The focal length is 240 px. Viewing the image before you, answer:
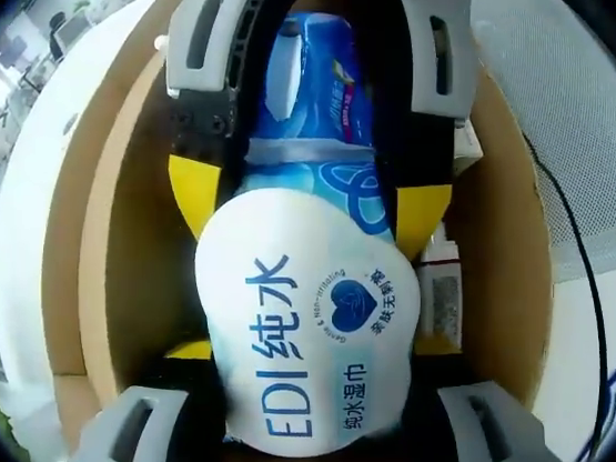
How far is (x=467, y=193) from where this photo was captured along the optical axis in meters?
0.106

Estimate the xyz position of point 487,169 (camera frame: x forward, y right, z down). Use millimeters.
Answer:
(88, 88, -31)

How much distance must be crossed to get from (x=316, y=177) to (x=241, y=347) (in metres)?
0.065

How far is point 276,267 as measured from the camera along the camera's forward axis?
70mm

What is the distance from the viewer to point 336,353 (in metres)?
0.067

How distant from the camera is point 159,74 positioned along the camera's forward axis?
6.9cm

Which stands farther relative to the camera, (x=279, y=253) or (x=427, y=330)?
(x=427, y=330)

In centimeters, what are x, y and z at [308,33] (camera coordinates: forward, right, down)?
(9.9, 0.0, -11.2)

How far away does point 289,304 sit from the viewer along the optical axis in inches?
2.72

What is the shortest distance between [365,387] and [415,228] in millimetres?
57

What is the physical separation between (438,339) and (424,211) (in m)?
0.062

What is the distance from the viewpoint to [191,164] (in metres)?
0.066

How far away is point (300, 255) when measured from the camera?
0.230ft

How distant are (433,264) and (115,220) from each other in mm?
139

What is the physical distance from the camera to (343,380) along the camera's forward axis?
2.59 inches

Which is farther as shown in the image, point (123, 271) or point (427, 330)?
point (427, 330)

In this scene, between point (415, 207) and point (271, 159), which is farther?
point (271, 159)
